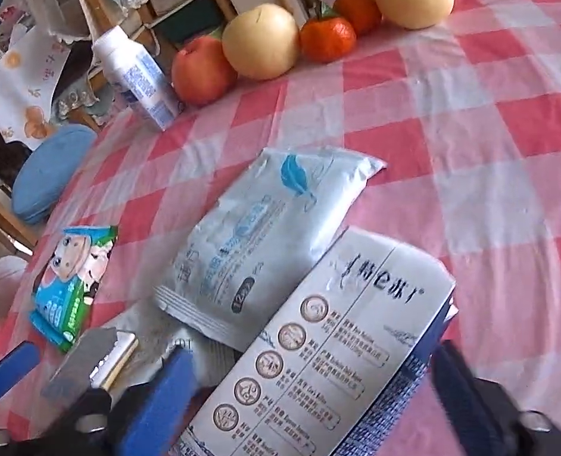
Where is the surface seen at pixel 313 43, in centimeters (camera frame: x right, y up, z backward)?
(2.8, 17.7, -31.7)

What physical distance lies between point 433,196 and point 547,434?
0.499 feet

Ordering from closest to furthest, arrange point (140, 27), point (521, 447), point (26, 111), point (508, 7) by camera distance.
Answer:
point (521, 447) → point (508, 7) → point (26, 111) → point (140, 27)

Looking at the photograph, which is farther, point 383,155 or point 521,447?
point 383,155

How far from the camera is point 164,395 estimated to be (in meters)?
0.090

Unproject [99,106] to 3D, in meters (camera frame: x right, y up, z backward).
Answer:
(-0.855, 0.578, -1.502)

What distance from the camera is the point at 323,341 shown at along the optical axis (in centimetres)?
13.4

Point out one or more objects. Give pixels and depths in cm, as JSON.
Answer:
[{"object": "blue-green snack wrapper", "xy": [69, 286], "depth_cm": 26.4}, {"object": "flattened white-and-blue milk carton", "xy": [317, 399], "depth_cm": 12.2}, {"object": "silver wipes pouch", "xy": [257, 231], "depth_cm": 19.9}, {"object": "blue-cushioned chair", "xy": [48, 172], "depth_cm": 71.4}]

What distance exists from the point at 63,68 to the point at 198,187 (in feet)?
4.612

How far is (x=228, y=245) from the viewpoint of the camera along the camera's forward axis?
0.663 ft

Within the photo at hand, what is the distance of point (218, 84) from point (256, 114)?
0.255 feet

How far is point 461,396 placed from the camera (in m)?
0.080

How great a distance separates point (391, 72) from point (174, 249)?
0.226 m

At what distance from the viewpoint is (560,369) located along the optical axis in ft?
0.359

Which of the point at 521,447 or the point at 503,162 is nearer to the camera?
the point at 521,447

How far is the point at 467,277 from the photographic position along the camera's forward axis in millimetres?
155

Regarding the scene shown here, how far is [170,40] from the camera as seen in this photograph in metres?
1.461

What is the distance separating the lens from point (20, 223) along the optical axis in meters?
1.570
